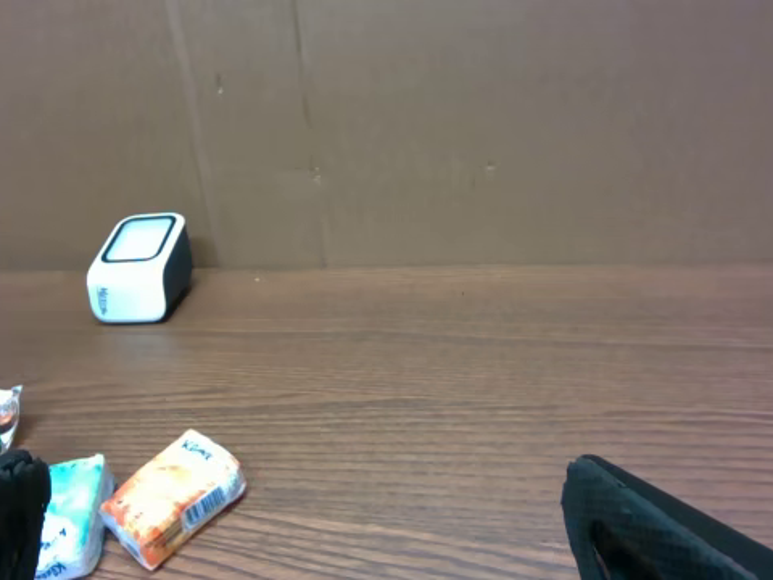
Input: Which way should the end effector shift to line up with the teal snack packet @ column 82, row 477, left or right? Answer in a sentence.
Output: For the teal snack packet @ column 82, row 477, it's left.
Input: If I'm looking through this camera, how far away is the teal snack packet @ column 82, row 477? [centimeters] Tell me briefly.
Output: Roughly 32.4 cm.
